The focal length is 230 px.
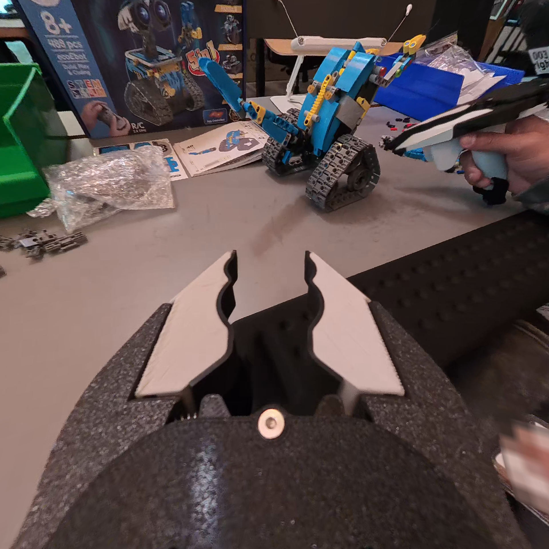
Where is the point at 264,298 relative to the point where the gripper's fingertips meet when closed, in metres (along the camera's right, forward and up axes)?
(-0.010, 0.076, -0.038)

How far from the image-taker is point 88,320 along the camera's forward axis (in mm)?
206

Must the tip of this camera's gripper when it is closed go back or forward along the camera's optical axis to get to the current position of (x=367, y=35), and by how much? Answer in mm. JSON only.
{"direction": "forward", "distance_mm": 344}

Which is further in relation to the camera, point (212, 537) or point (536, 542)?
point (536, 542)

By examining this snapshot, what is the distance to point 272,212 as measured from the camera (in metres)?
0.32

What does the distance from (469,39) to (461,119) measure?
1829mm

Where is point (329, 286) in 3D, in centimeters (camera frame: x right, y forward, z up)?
(2.4, 10.2, -0.5)

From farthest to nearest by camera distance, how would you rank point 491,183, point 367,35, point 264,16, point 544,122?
1. point 367,35
2. point 264,16
3. point 491,183
4. point 544,122

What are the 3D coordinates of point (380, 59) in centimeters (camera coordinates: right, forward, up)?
(28.4, 61.7, 57.7)

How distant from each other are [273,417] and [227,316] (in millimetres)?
57

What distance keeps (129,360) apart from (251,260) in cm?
19.6

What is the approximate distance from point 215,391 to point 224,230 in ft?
0.81

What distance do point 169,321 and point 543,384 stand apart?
0.898ft

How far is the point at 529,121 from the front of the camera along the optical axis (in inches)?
10.77

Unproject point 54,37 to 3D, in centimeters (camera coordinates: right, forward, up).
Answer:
(-31.9, 33.4, 34.4)

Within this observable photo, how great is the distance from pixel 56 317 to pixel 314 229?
28.2cm

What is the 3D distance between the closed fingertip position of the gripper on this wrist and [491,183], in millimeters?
374

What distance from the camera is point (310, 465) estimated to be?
0.04m

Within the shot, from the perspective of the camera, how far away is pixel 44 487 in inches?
1.82

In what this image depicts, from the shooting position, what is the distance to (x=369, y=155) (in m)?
0.30

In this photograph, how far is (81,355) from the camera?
18.6cm

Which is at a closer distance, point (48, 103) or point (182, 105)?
point (48, 103)

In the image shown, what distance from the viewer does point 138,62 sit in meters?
0.39

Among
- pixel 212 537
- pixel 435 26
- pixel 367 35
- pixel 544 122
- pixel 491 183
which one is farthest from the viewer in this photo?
pixel 435 26

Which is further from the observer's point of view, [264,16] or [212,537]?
[264,16]

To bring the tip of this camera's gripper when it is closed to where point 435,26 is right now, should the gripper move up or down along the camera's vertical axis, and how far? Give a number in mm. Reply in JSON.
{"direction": "up", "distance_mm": 1364}

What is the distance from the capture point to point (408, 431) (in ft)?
0.18
